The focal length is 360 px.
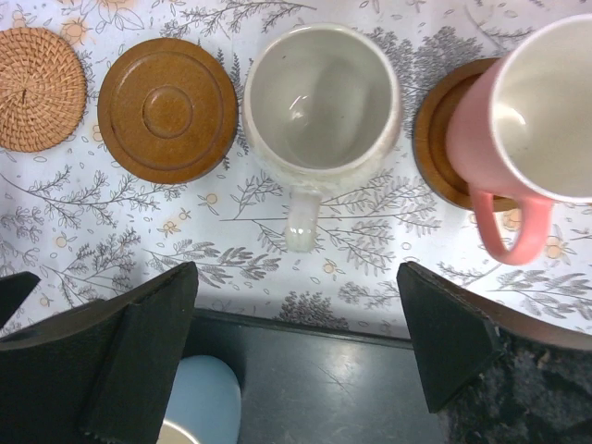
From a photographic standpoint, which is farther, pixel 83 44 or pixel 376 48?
pixel 83 44

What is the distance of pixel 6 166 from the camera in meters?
0.297

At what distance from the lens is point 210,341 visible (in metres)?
0.294

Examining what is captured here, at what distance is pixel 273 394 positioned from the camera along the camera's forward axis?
294mm

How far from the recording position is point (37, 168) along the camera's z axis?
29.6 centimetres

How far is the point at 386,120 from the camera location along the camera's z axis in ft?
0.599

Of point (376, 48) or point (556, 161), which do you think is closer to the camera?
point (376, 48)

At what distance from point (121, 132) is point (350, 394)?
0.898 feet

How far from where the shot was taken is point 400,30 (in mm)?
266

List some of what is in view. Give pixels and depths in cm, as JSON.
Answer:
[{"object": "tan woven coaster", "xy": [37, 88], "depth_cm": 28.4}, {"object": "cream-white cup", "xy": [322, 97], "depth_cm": 25.6}, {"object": "bare brown coaster", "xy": [166, 109], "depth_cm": 27.9}, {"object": "pink cup", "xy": [541, 120], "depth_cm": 23.6}]

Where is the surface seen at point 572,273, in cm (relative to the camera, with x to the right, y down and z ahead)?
(20.6, 3.6, 27.0)

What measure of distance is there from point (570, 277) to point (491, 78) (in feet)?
0.617

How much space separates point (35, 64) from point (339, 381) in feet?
1.145

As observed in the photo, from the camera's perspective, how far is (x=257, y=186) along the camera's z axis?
0.929ft

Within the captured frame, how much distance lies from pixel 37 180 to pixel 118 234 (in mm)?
82

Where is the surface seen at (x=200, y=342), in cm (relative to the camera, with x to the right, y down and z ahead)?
(-8.1, 9.5, 29.5)

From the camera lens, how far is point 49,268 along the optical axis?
30.1cm

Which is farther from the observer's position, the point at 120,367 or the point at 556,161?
the point at 556,161
